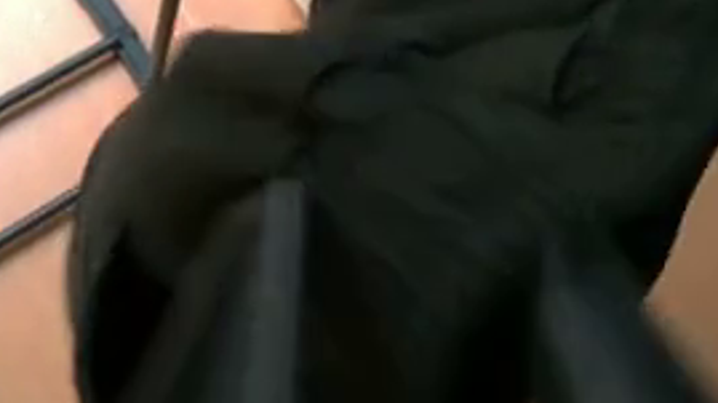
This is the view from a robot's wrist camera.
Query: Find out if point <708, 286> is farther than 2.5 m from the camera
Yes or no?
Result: no
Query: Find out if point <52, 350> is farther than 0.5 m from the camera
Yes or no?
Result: yes
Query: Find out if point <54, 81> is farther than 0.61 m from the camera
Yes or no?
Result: yes
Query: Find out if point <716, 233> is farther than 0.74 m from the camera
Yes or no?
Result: yes
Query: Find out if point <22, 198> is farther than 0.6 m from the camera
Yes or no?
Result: yes
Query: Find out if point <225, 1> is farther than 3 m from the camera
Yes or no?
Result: no
